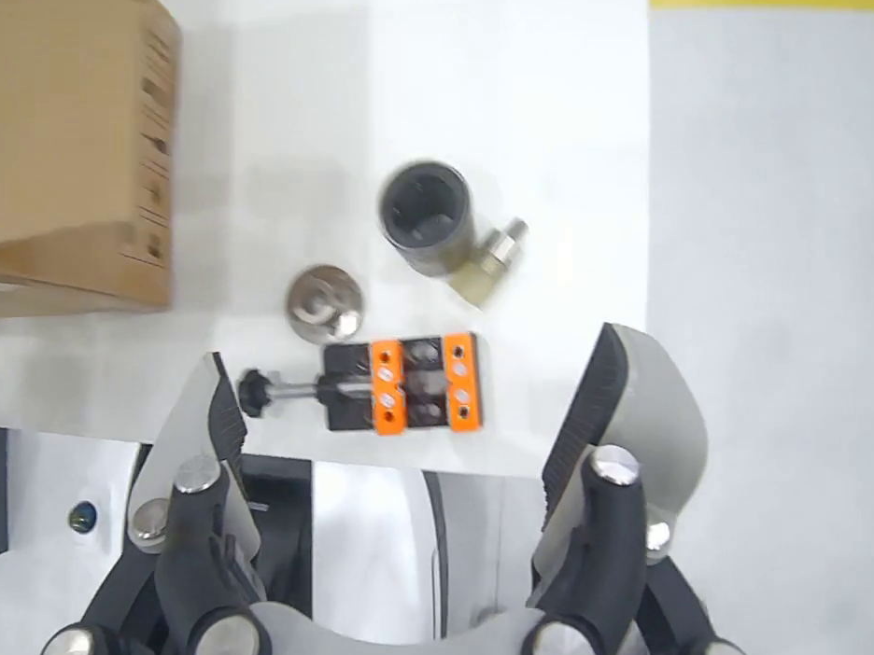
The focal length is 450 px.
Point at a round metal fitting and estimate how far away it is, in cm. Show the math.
Location: (323, 303)
Edges: (286, 315), (362, 294)
Size in pixels = sqrt((362 - 286)**2 + (315 - 294)**2) = 79 px
True size ~ 5.6 cm
Distance from the camera = focal length * true size / size in pixels = 450 * 5.6 / 79 = 31.9 cm
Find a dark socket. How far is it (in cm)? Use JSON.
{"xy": [426, 217], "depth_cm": 28.1}
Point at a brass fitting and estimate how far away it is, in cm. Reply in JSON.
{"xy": [492, 263], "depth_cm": 28.9}
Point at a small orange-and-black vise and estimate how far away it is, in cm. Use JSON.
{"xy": [408, 383], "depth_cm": 28.5}
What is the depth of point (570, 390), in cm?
28.4
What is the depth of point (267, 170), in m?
0.342
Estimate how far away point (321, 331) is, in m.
0.317
